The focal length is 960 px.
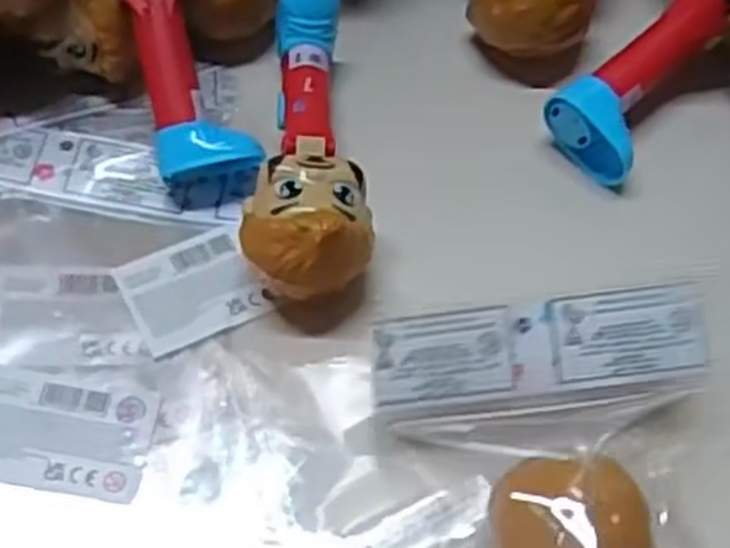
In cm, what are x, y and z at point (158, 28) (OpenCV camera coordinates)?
(-7.4, -8.7, 34.8)

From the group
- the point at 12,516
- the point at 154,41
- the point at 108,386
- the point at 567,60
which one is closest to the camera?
the point at 12,516

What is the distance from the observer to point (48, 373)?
31.3cm

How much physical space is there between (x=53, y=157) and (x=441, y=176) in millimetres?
146

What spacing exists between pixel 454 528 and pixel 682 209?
0.475ft

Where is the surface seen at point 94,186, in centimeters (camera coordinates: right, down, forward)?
(-10.1, -3.2, 35.6)

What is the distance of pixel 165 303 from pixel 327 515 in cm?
9.5

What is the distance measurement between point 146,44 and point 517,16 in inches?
5.37

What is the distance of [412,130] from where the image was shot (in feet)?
1.253

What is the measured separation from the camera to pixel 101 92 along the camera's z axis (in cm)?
38.3

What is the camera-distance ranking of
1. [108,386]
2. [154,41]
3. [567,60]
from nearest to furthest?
1. [108,386]
2. [154,41]
3. [567,60]

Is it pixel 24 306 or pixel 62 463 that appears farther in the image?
pixel 24 306

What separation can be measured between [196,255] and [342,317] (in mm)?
59

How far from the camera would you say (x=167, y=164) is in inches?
13.73

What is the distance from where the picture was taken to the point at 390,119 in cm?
38.3

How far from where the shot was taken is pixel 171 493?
29.6 cm

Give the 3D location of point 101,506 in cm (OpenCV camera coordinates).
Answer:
(-8.2, 7.2, 29.1)

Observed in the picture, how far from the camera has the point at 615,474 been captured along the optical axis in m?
0.259

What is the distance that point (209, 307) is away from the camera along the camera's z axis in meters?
0.333

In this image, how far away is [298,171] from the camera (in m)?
0.314

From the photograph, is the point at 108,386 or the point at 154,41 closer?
the point at 108,386

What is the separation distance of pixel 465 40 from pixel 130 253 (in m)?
0.163

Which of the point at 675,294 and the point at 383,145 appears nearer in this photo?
the point at 675,294
